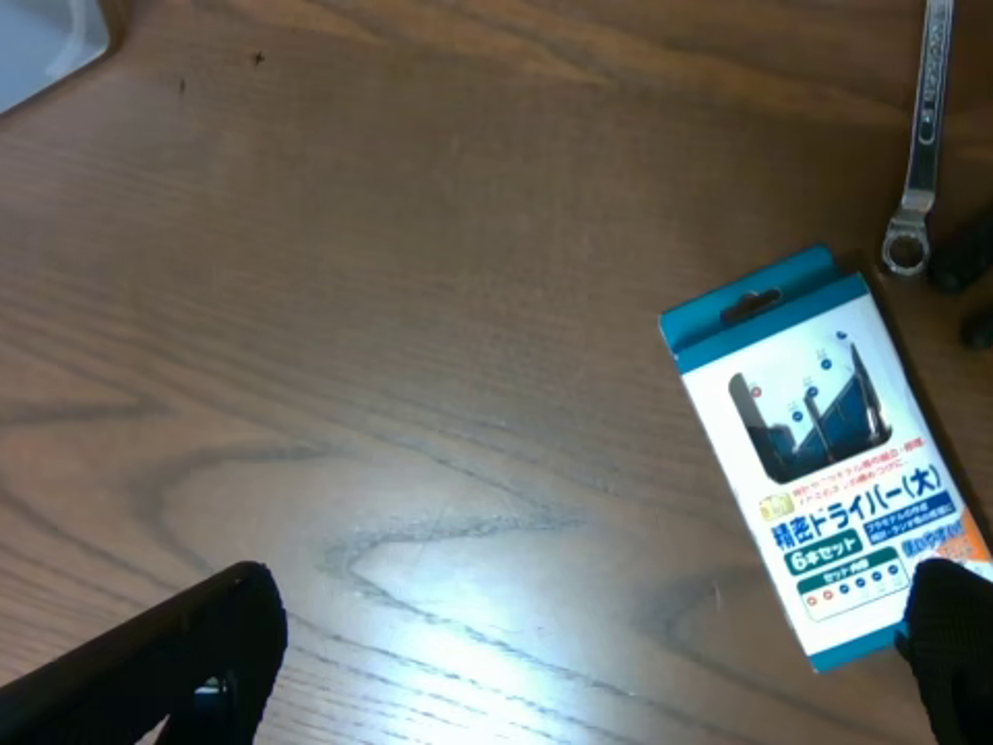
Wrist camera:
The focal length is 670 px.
Please give the three-axis offset from the jaws to the container at pixel [1, 61]. Measure in m. Answer in a sentence.
Travel 0.273 metres to the left, 0.073 metres up and 0.269 metres forward.

Relative to my gripper, is the silver wrench at pixel [925, 125] on the left or the right? Answer in a sentence.
That's right.

Distance of the blue-and-white screwdriver-bit packet at pixel [824, 456] from the gripper fingertips (m)? Tell me briefly.
Looks like 0.179 metres.

0.5 metres forward along the gripper axis — would that still leave it short of the silver wrench at pixel [925, 125]?
Nope

